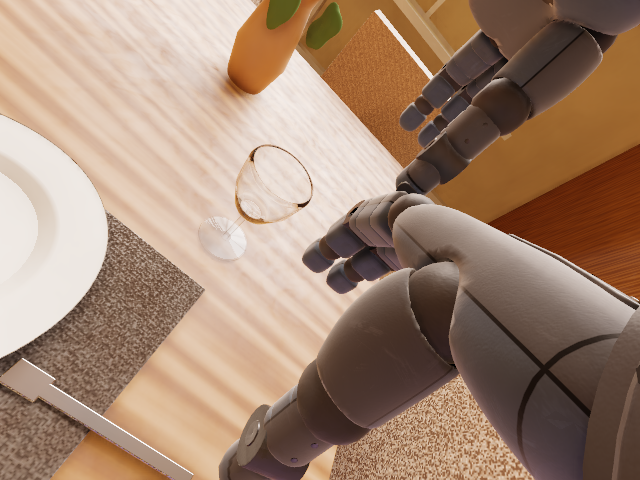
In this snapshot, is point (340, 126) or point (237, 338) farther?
point (340, 126)

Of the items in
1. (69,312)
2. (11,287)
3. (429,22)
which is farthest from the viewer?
(429,22)

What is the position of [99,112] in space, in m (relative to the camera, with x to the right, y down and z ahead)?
(-0.293, -0.169, 0.427)

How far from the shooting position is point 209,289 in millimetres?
408

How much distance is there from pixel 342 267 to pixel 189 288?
27.1cm

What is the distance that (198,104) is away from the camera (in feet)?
1.84

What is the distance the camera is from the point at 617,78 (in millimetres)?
2133

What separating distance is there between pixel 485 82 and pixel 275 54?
20.25 inches

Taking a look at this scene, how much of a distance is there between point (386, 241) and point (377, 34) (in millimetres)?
1062

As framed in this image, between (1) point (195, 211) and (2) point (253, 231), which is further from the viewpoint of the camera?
(2) point (253, 231)

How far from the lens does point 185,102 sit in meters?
0.54

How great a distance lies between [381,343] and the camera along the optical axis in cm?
7.1

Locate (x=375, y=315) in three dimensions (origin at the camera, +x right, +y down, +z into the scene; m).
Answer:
(0.013, 0.017, 0.073)

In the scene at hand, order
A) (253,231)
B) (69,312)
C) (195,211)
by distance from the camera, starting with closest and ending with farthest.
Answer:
(69,312), (195,211), (253,231)

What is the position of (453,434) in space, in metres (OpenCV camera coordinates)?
(0.214, 0.312, 0.516)

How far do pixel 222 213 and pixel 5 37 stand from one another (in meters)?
0.33

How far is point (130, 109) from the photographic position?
46.2 centimetres

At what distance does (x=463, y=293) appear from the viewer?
2.49 inches

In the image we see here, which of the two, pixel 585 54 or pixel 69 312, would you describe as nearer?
pixel 585 54

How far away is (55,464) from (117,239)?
0.21m

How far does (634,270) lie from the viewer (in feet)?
5.62

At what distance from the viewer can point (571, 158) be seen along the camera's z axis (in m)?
2.49

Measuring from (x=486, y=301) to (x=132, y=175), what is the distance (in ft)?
1.50
